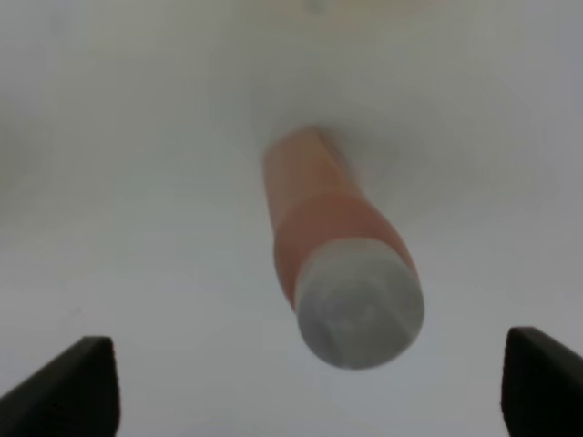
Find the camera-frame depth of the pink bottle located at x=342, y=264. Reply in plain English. The camera is separated from the pink bottle located at x=342, y=264 by 13.9 cm.
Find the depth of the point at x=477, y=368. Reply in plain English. The camera is separated from the point at x=477, y=368 by 29.4 cm.
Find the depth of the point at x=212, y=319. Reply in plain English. The camera is separated from the point at x=212, y=319 by 26.3 cm.
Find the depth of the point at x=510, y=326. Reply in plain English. The camera is separated from the point at x=510, y=326 by 28.7 cm.
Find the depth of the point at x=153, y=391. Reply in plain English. The camera is separated from the point at x=153, y=391 by 27.3 cm.
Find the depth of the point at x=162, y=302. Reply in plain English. The camera is separated from the point at x=162, y=302 by 25.7 cm.
